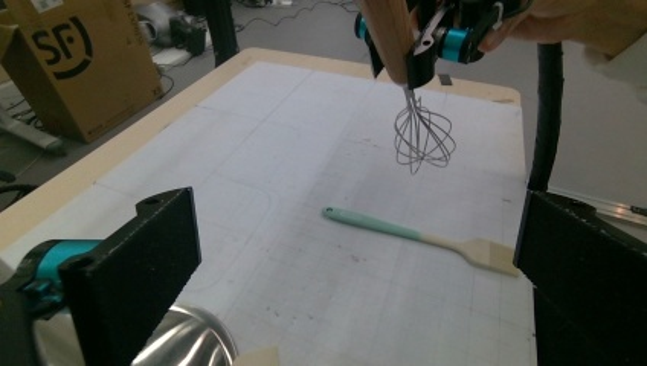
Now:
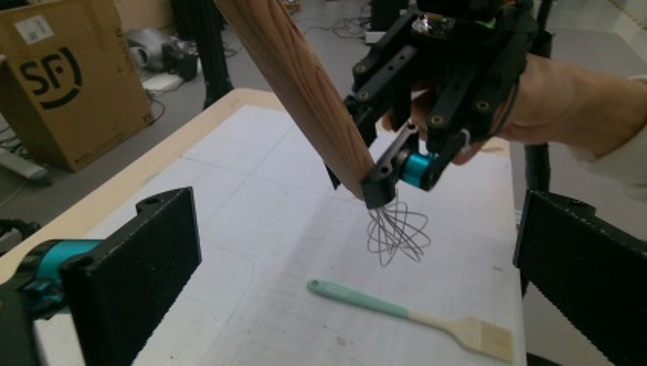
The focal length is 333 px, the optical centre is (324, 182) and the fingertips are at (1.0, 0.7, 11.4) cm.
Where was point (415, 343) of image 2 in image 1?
[426, 260]
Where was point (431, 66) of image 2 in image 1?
out of view
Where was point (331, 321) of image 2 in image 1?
[346, 241]
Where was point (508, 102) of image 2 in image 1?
out of view
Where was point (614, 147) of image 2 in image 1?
[625, 46]
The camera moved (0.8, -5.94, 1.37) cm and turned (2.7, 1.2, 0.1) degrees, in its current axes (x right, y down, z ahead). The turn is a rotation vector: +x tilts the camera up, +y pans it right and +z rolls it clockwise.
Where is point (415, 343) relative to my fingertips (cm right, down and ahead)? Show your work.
In image 1: (426, 260)
Lens distortion: small
Without the rotation = (426, 260) rotated by (-2.7, -1.2, -0.1) degrees = (420, 276)
Parallax in y = 276 - 343 = -67 px
Pixels from centre = 276 - 182 = 94 px
Depth = (focal length * move down - pixels from centre * move ahead) / parallax = (333 * (-5.94) - 94 * 1.37) / (-67) = (-1978.02 - 128.78) / (-67) = -2106.8 / (-67) = 31.4 cm
Right of the camera ≈ 8.8 cm
Down from the camera ≈ 15.4 cm
From the fingertips = (right, down, depth) - fingertips = (8.8, 15.4, 31.4) - (1.0, 0.7, 11.4) = (7.8, 14.7, 20.0) cm
If I closed now, would that point be between the fingertips? no
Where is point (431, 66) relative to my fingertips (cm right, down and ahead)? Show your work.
In image 1: out of view, so can't triangulate
Estimated depth ≈ 19.7 cm
Right of the camera = (x - centre x) * depth / focal length = (431 - 324) * 19.7 / 333 = 6.3 cm
Down from the camera = (y - centre y) * depth / focal length = (66 - 182) * 19.7 / 333 = -6.9 cm
From the fingertips = (right, down, depth) - fingertips = (6.3, -6.9, 19.7) - (1.0, 0.7, 11.4) = (5.3, -7.6, 8.3) cm
If I closed now, would that point be between the fingertips? no
